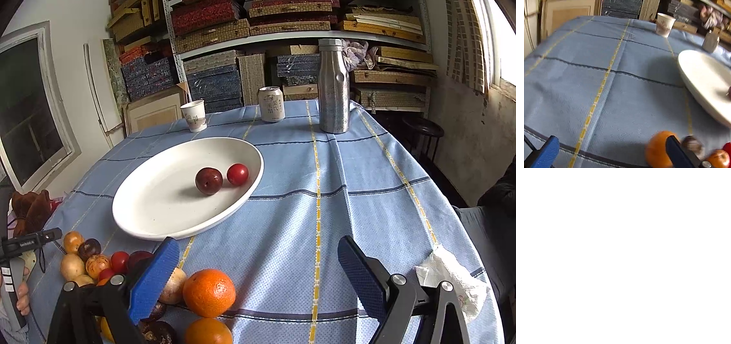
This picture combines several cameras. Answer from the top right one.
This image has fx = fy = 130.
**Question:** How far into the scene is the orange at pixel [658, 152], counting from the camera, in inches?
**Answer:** 4.7 in

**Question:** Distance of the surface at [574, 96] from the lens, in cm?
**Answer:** 19.0 cm

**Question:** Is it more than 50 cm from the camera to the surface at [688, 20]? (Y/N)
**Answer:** Y

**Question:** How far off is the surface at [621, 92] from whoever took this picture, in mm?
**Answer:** 216 mm

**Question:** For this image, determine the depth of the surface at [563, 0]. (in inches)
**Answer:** 39.0 in

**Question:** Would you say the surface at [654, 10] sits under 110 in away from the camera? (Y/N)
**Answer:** Y

